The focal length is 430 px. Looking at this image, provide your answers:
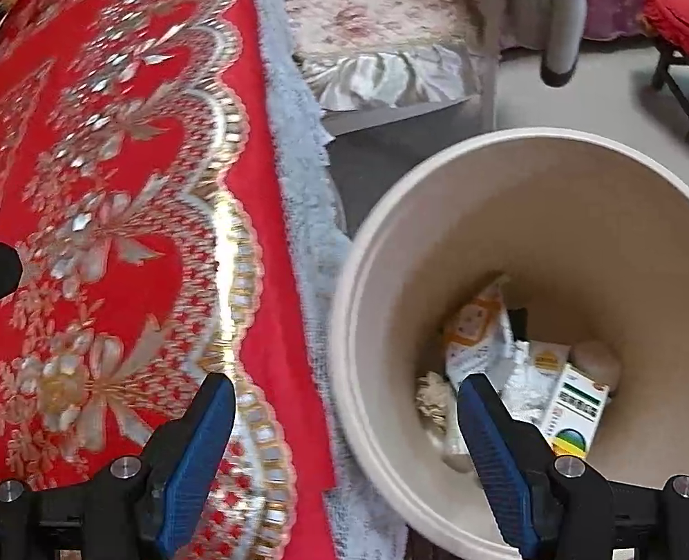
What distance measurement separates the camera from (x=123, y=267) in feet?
0.75

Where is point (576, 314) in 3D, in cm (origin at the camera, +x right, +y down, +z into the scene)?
(23.1, 3.5, 38.1)

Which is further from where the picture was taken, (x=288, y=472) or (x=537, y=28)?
(x=537, y=28)

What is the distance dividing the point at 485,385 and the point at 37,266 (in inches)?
11.97

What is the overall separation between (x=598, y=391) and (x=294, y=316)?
0.29m

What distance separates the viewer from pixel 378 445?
0.682 feet

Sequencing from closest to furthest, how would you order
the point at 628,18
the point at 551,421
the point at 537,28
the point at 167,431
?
the point at 167,431, the point at 551,421, the point at 537,28, the point at 628,18

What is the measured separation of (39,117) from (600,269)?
1.907 feet

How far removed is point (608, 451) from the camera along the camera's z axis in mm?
313

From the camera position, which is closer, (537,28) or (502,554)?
(502,554)

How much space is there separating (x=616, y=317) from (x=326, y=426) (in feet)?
0.97

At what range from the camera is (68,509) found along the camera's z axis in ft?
0.20

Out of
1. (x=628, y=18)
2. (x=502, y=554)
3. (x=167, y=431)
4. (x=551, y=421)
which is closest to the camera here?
(x=167, y=431)

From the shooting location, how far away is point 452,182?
26.9 cm

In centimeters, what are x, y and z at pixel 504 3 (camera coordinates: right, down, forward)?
(25.8, -44.3, 54.5)

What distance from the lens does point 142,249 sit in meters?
0.23

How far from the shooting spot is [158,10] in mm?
374

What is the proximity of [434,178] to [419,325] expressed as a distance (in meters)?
0.17

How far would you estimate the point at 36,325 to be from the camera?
0.764ft

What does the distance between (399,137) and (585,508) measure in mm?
1175

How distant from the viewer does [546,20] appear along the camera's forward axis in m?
0.52

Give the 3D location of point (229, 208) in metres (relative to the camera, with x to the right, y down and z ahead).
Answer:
(-0.063, -0.039, 0.227)

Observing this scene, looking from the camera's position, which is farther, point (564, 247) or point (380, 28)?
point (380, 28)
